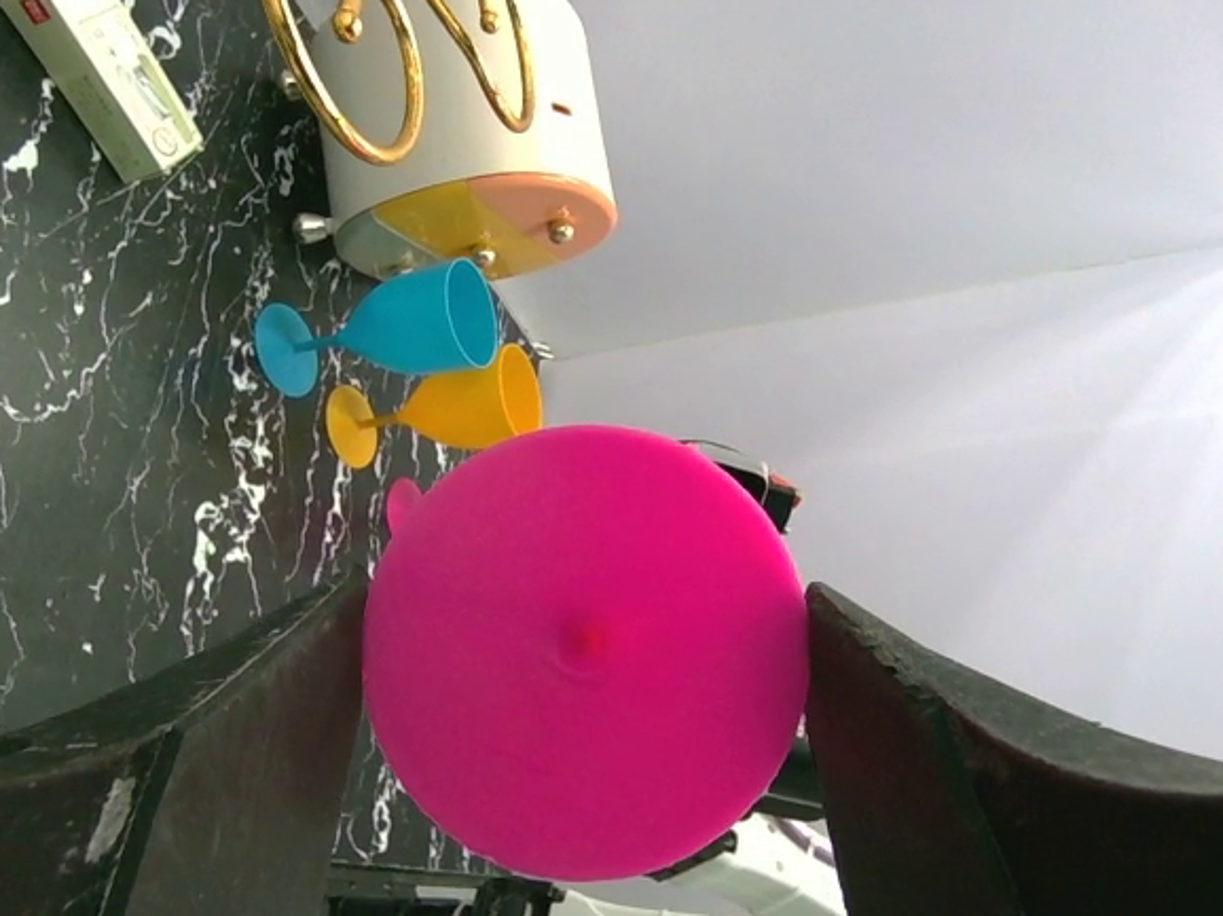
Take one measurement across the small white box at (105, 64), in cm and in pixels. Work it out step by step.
True size: about 5.8 cm
Edges: (64, 93), (142, 39)
Size in pixels = sqrt((142 - 64)^2 + (93 - 39)^2) = 95 px
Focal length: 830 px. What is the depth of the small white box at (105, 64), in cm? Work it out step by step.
Distance = focal length * true size / size in pixels = 830 * 5.8 / 95 = 50.7 cm
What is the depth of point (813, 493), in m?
1.038
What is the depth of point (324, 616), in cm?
12.3
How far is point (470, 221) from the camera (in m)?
0.666
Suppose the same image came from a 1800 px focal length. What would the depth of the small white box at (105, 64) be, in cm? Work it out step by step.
Distance = focal length * true size / size in pixels = 1800 * 5.8 / 95 = 109.9 cm
